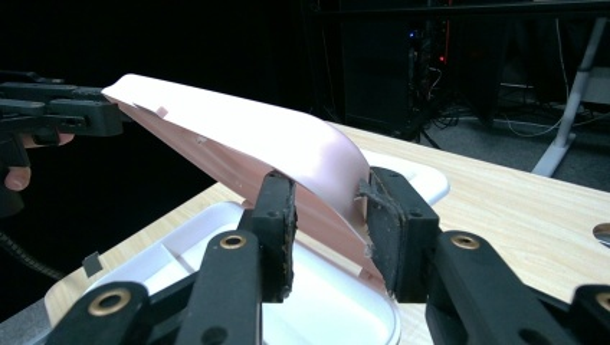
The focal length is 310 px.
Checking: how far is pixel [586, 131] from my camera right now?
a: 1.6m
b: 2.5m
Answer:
a: 1.6m
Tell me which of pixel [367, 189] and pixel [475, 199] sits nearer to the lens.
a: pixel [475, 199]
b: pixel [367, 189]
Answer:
b: pixel [367, 189]
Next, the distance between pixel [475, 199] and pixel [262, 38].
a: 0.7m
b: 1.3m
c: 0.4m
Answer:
b: 1.3m
